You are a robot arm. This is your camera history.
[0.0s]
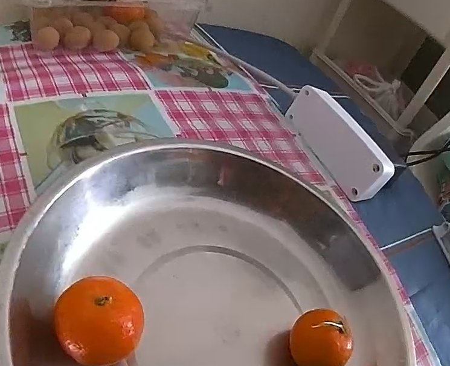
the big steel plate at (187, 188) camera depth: 24.0 cm
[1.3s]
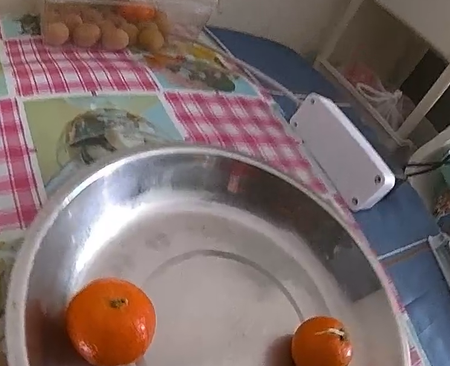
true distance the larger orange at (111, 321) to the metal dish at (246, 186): 14.3 cm
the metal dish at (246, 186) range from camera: 25.6 cm
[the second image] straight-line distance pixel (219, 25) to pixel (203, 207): 39.3 cm
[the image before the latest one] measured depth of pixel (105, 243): 19.5 cm
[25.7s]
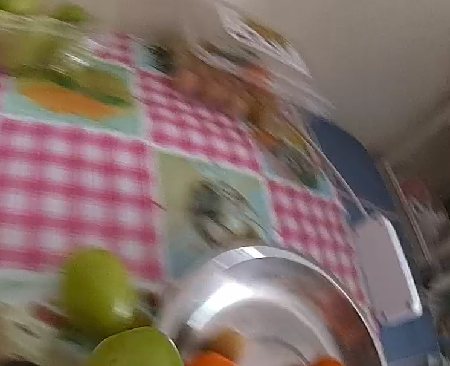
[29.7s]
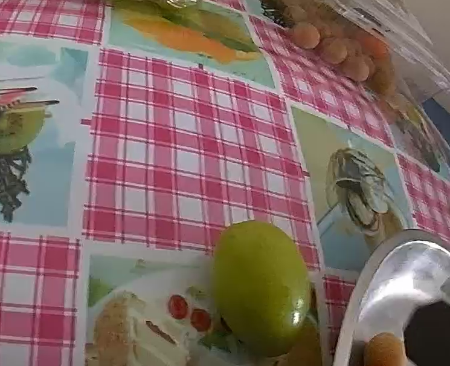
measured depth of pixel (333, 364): 12.6 cm
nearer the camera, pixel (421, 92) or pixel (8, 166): pixel (8, 166)
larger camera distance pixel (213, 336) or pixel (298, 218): pixel (298, 218)
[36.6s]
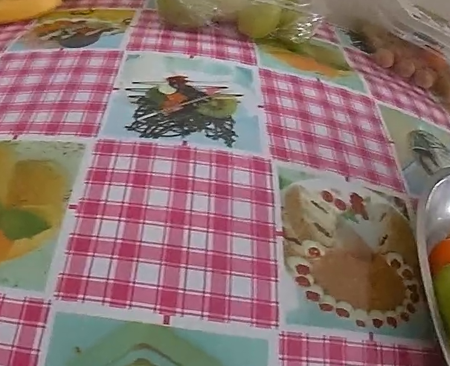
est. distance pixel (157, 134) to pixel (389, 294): 19.2 cm
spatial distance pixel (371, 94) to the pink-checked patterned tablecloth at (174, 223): 27.3 cm
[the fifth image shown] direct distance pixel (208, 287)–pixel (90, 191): 9.6 cm
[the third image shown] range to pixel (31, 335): 16.3 cm
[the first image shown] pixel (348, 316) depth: 23.0 cm
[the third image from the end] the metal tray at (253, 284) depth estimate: 26.8 cm
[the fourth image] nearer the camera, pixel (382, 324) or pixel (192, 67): pixel (382, 324)
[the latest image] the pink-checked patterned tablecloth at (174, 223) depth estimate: 21.9 cm
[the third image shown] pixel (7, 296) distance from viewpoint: 16.8 cm
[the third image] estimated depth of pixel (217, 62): 33.5 cm
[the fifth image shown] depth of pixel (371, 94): 37.1 cm
